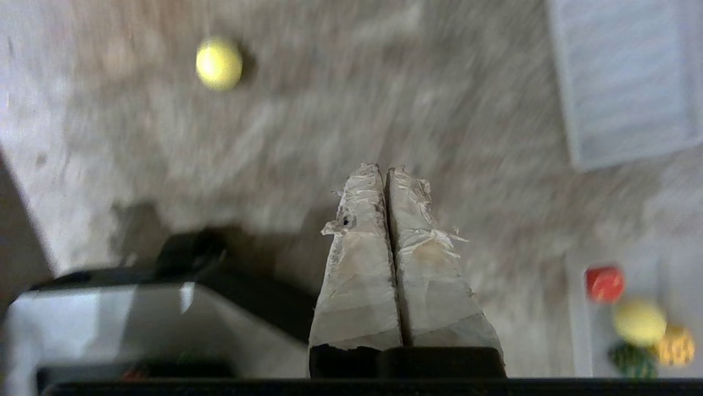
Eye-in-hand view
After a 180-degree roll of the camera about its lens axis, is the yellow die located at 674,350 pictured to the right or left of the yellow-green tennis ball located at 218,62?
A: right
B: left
B
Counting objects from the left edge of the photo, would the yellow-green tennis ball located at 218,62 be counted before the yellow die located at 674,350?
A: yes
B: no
A
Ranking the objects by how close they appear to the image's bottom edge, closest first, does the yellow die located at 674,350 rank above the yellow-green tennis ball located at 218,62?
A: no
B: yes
B
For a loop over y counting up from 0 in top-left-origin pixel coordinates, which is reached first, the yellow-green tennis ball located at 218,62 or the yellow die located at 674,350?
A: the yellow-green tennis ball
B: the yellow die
A
